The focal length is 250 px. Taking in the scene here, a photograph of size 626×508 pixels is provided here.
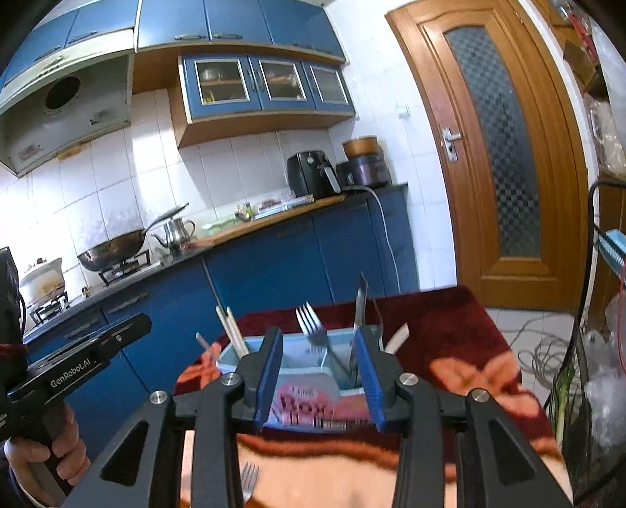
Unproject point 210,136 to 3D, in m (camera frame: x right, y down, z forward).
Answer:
(-0.538, -0.625, 1.121)

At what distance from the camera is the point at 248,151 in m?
1.34

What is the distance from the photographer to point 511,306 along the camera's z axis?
41.54 inches

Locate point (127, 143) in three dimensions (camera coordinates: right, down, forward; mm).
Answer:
(-950, -590, 914)

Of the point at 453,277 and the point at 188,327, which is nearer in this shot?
the point at 188,327

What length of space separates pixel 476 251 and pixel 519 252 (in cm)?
26.1

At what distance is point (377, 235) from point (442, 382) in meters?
1.07

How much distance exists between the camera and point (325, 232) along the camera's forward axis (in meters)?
1.06

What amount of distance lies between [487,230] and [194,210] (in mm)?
1542

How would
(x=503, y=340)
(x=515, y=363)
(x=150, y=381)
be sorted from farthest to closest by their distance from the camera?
(x=150, y=381) → (x=503, y=340) → (x=515, y=363)

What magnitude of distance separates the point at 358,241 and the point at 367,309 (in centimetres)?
72.9

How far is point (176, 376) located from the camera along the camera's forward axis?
2.185 ft

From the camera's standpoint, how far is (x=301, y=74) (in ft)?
3.90

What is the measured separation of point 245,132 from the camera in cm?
126.6

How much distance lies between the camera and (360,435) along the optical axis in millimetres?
221

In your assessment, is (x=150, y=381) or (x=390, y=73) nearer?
(x=150, y=381)

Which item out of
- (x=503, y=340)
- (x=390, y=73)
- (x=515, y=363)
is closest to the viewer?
(x=515, y=363)

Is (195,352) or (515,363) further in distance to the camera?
(195,352)

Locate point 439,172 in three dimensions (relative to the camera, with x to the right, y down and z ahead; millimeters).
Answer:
(725, -482, 1245)

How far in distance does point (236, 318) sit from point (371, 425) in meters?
0.68

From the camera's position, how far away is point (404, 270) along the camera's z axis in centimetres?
147.9

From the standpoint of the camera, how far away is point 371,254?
126.3 centimetres

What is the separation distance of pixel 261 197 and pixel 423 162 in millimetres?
980
